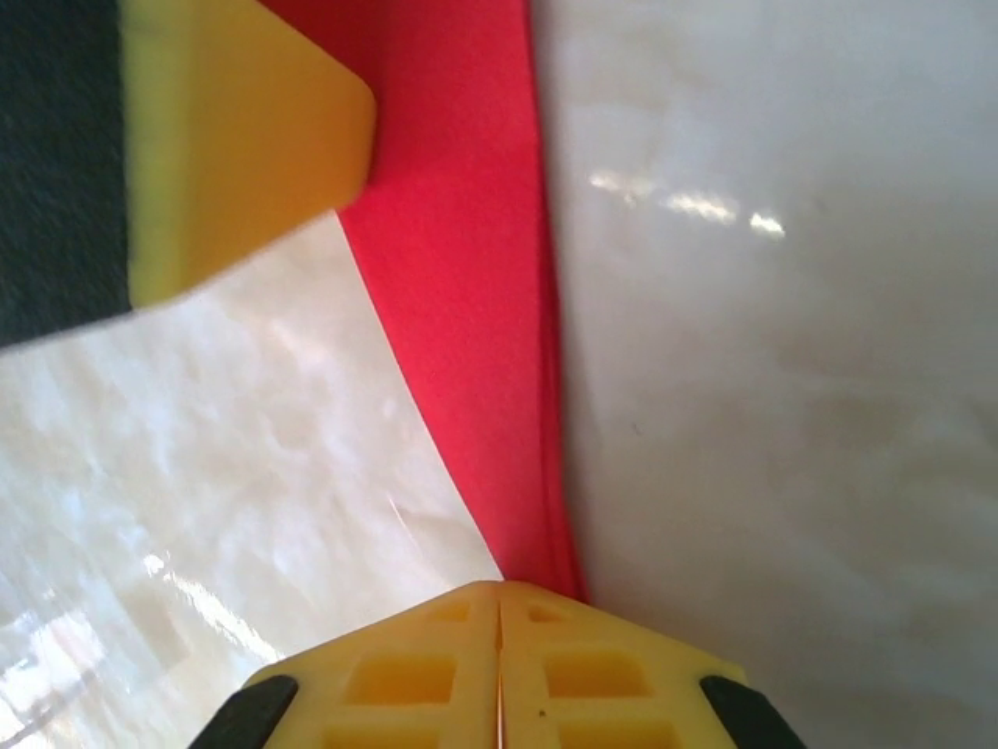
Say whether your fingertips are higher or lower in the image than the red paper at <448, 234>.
The fingertips are lower in the image.

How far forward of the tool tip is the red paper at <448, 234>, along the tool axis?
About 1.4 cm along the axis.

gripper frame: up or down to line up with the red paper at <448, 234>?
Shift up.

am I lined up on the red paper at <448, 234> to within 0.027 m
nope

